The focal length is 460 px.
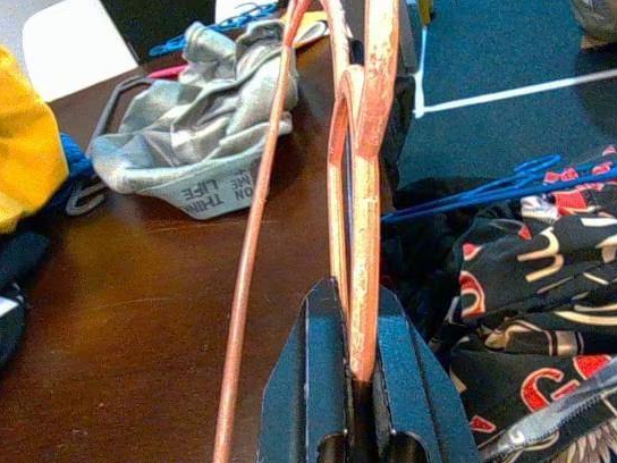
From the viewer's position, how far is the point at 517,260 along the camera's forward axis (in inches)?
11.55

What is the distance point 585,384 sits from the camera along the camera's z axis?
0.271 meters

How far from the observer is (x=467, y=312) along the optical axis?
307 millimetres

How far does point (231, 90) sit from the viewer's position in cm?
37.1

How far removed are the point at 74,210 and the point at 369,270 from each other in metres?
0.427

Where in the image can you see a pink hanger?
[372,188]

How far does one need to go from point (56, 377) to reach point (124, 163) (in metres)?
0.163

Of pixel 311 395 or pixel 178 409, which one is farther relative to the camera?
pixel 178 409

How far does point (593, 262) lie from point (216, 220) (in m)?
0.255

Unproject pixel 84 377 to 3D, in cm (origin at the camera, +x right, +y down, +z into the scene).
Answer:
(-14.0, 9.1, 28.8)

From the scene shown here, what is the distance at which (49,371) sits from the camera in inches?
11.90

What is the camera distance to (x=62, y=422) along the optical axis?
268mm

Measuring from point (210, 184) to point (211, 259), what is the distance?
0.173ft

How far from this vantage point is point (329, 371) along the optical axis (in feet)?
0.240

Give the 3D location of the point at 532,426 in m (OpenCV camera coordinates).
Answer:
(0.135, 0.117, 0.278)

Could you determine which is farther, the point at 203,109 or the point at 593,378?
the point at 203,109

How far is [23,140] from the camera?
1.310 feet

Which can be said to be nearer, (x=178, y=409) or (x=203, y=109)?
(x=178, y=409)
